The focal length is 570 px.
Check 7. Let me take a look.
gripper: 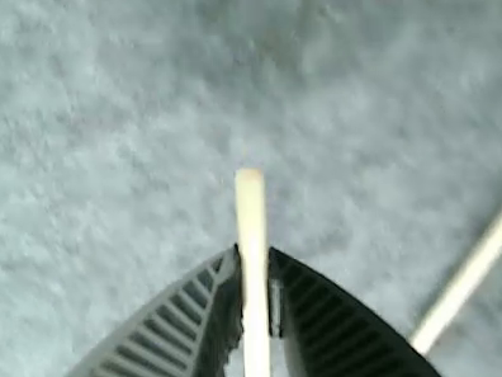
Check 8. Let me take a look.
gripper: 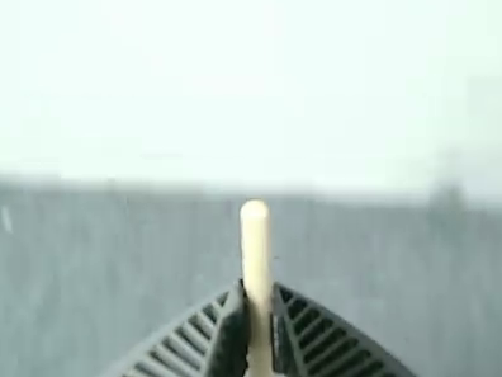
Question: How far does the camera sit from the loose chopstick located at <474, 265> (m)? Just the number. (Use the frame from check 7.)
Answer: 0.169

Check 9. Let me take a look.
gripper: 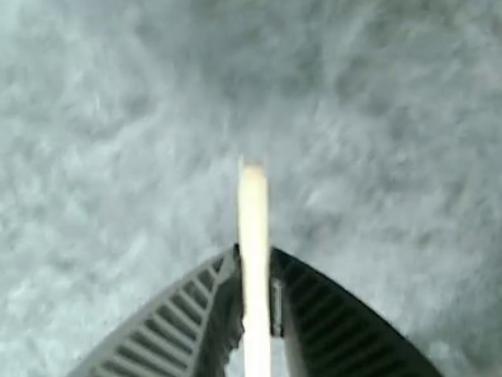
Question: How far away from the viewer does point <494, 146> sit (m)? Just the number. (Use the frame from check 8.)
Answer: 0.422

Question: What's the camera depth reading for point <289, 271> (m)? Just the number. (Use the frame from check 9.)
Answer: 0.126

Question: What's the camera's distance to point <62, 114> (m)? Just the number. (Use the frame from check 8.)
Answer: 0.491

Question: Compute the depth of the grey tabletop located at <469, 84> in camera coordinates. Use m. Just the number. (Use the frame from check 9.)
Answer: 0.137

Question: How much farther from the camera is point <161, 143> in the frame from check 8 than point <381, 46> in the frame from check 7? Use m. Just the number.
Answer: 0.356

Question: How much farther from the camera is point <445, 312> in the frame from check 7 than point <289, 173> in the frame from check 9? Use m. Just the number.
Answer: 0.031

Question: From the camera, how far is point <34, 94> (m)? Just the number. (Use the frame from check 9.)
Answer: 0.137

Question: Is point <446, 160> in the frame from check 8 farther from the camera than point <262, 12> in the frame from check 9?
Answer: Yes

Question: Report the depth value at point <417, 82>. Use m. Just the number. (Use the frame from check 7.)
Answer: 0.139

